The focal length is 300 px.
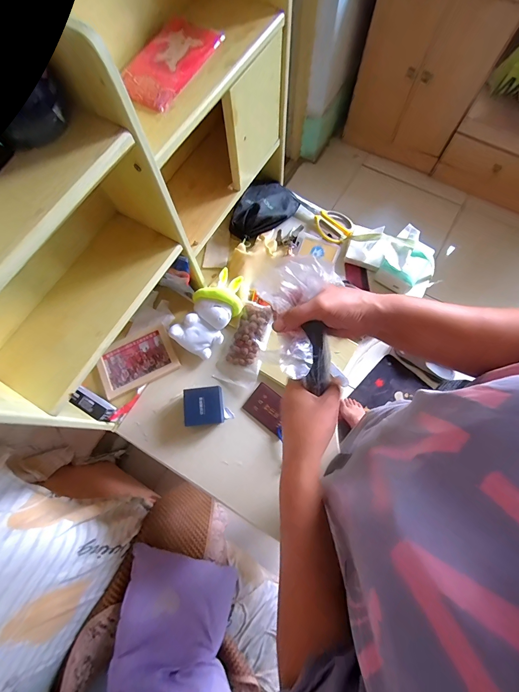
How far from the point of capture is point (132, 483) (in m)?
1.133

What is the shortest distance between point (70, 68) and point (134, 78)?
157mm

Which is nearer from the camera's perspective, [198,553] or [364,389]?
[198,553]

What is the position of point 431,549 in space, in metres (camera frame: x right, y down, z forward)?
(0.102, 0.121, 0.181)

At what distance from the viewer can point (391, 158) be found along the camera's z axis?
1972 mm

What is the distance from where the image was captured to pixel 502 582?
15.3 centimetres

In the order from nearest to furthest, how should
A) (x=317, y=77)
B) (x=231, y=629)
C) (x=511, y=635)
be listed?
1. (x=511, y=635)
2. (x=231, y=629)
3. (x=317, y=77)

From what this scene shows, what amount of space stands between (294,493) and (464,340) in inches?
9.63

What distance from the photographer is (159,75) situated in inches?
17.13

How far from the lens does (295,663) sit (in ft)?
0.920

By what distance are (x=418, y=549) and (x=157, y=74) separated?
2.037 ft

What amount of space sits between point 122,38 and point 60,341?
486 mm

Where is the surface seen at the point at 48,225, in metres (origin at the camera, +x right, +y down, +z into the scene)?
(-0.221, -0.126, 0.317)

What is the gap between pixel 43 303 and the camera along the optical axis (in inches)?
20.74

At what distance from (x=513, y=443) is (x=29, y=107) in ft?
1.701

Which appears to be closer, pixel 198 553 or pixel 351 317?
pixel 351 317

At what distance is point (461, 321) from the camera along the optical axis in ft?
1.055

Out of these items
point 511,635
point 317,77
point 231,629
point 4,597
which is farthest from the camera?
point 317,77

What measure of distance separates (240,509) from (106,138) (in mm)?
648

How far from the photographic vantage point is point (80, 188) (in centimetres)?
33.2

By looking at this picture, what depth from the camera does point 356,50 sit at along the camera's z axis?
4.987 ft

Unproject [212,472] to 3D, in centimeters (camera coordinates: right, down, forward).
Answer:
(-9.9, 26.7, 64.0)

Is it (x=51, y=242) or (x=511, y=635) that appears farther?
(x=51, y=242)
